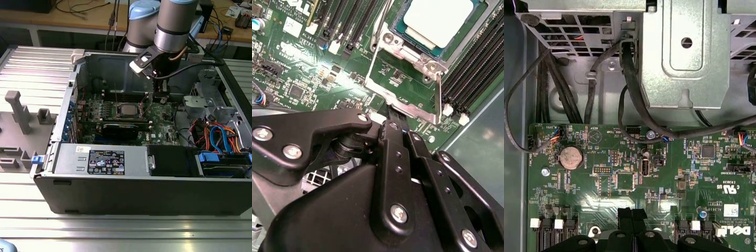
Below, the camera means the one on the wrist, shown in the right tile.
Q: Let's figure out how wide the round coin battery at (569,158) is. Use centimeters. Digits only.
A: 2.2
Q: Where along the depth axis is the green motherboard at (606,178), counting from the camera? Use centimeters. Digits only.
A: 20.8
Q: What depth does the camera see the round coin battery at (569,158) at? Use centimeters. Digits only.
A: 20.2
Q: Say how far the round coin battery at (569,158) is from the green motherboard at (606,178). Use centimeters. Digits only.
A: 3.8
